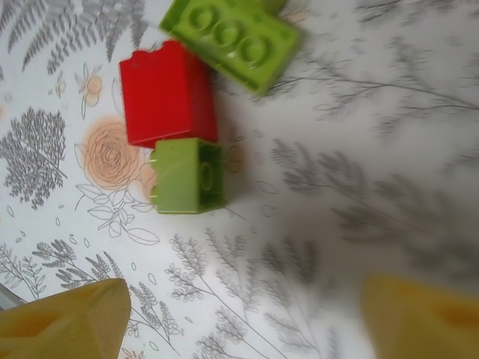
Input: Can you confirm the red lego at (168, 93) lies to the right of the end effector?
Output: No
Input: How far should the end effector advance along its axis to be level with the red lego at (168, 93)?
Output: 0.057 m forward.
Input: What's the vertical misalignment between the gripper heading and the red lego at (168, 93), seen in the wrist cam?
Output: Should be 0.052 m up.
